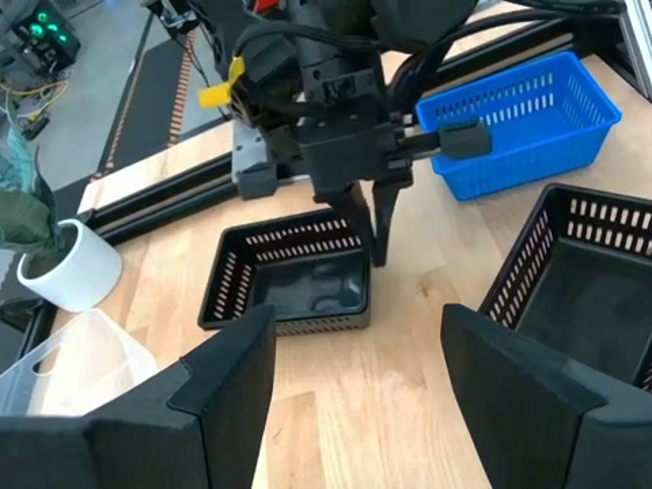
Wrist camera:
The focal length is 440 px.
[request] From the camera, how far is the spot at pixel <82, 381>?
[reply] 48.7 cm
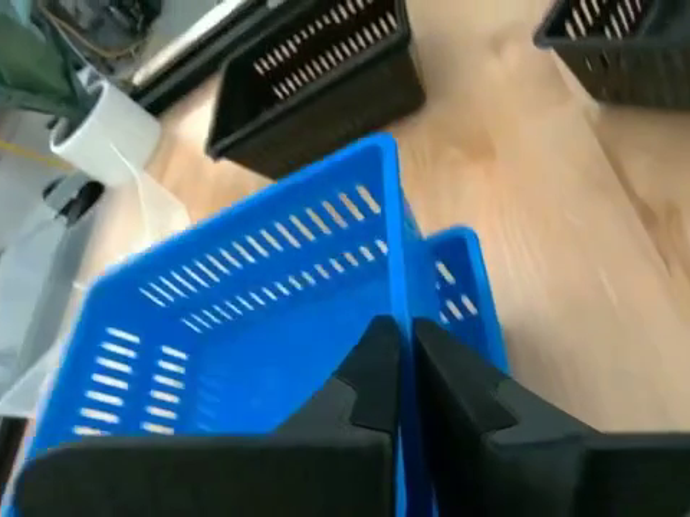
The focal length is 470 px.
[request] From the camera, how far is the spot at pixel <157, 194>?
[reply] 44.4 cm
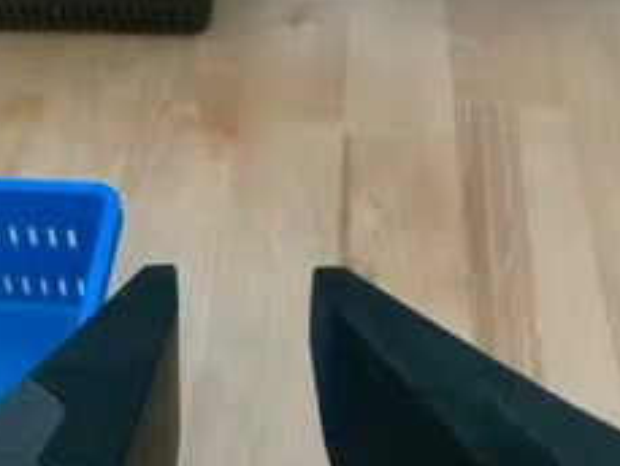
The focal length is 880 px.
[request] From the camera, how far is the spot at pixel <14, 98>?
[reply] 40.7 cm
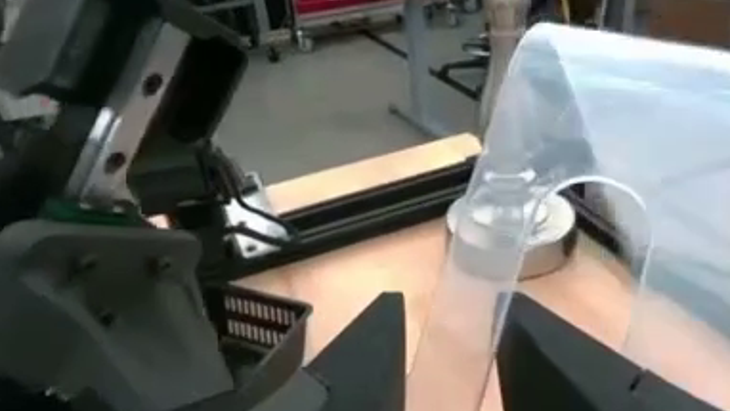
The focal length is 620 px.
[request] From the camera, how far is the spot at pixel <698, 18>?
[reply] 312.1 cm
